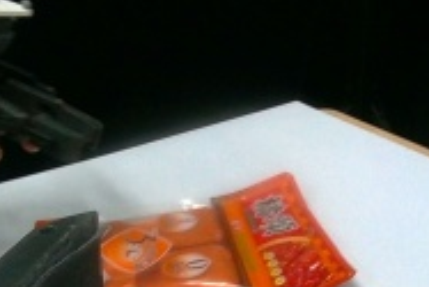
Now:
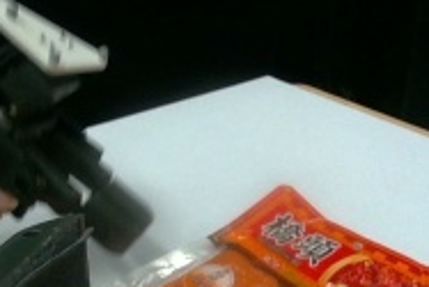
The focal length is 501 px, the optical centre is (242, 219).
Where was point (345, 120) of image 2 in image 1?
[371, 149]
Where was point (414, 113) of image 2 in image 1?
out of view
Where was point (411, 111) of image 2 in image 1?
out of view
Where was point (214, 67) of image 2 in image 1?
[245, 86]
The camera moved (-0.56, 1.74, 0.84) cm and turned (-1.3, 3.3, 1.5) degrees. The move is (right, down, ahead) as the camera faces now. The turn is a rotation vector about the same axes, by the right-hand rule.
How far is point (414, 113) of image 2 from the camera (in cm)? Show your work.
Same point in image 1: out of view, so can't triangulate
Estimated depth: about 164.5 cm
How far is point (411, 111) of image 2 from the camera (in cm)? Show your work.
Same point in image 1: out of view, so can't triangulate
Estimated depth: about 164.1 cm
